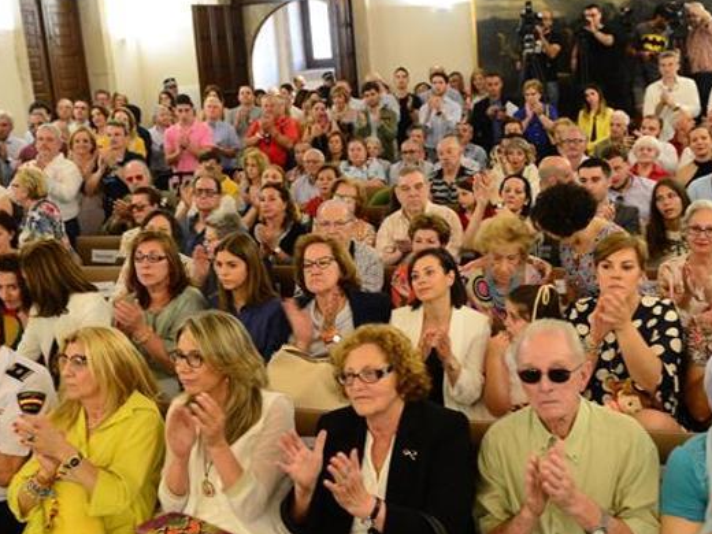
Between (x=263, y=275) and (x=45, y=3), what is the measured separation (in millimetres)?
9904

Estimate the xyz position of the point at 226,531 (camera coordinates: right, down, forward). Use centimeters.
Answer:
(-41, 84, 283)

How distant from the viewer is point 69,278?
4273 mm

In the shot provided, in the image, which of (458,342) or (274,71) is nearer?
(458,342)

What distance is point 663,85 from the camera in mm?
8966

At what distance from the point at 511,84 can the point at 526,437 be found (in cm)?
1088

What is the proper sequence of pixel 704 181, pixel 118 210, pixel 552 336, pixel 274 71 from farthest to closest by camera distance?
pixel 274 71 → pixel 118 210 → pixel 704 181 → pixel 552 336

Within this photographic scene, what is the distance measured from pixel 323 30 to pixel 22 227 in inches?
604

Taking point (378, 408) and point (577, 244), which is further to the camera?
point (577, 244)

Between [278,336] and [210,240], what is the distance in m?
1.47

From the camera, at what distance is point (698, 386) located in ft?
10.6

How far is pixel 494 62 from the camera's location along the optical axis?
12.8 metres

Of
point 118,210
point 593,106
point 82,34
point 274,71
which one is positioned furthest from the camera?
point 274,71

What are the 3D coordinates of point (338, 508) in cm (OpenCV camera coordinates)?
(-5, 74, 275)

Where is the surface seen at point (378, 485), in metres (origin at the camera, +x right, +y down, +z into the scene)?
(0.07, 0.66, 2.70)

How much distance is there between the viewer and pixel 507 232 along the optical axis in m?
4.17

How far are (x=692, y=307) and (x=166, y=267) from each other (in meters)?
2.38

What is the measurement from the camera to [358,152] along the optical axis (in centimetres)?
781

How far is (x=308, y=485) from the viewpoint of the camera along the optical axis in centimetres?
265

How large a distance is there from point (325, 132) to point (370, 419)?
22.2 ft

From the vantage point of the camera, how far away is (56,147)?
730 centimetres

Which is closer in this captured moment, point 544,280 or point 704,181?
point 544,280

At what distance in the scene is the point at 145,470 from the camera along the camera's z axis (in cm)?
300
